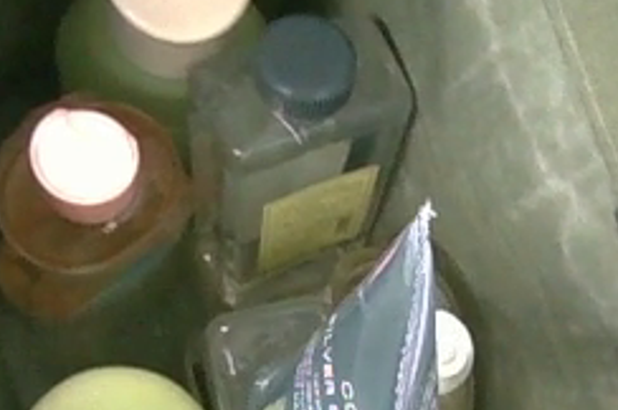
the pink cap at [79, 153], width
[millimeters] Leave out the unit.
30
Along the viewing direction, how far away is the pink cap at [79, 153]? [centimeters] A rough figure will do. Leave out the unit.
29
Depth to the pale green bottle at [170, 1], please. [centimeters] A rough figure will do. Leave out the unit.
33
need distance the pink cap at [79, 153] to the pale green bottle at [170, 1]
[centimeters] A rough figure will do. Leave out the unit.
7
